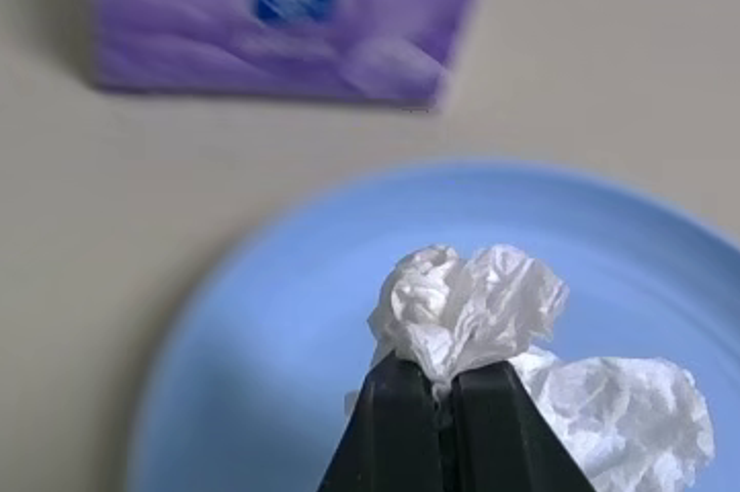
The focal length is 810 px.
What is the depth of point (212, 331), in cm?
19.5
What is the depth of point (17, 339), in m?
0.197
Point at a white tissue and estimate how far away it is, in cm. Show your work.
Pixel: (632, 421)
Edges: (398, 263), (686, 487)
Span in pixels = √((686 − 398)² + (487 − 263)²) = 365 px
Physical span ≈ 6.0 cm
Depth = focal length × physical span ÷ span in pixels = 810 × 6.0 ÷ 365 = 13.3 cm
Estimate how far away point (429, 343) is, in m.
0.122
